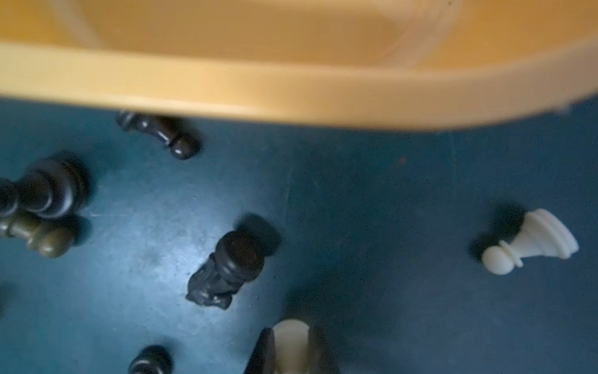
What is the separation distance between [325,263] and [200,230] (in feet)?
0.17

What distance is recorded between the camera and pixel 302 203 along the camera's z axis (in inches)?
4.05

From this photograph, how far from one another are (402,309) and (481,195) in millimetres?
50

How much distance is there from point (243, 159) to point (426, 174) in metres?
0.07

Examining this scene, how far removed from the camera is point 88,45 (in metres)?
0.08

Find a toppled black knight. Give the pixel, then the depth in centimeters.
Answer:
[223,268], 8.9 centimeters

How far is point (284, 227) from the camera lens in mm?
104

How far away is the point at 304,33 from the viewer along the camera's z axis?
0.09 metres

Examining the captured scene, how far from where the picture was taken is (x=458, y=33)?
8.6 centimetres

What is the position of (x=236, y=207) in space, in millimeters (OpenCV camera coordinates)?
(-24, 7, 103)

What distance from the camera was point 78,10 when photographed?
85 mm

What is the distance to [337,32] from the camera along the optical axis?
91 millimetres

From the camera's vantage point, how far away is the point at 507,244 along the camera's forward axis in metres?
0.10

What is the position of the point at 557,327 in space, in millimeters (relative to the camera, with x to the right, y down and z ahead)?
(99, 50, 109)

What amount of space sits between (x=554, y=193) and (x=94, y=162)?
6.82 inches
